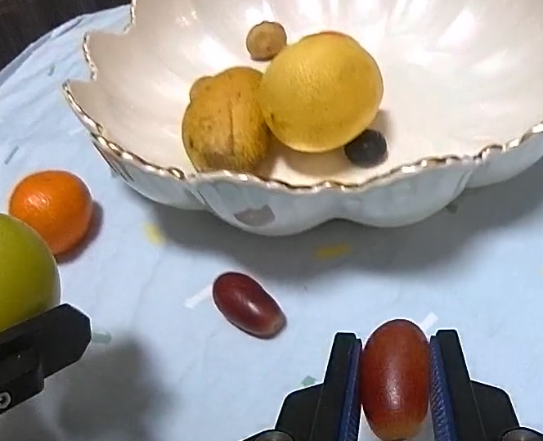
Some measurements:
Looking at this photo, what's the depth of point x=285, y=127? 22.5 cm
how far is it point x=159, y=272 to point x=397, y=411 15.4 cm
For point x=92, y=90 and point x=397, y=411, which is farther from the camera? point x=92, y=90
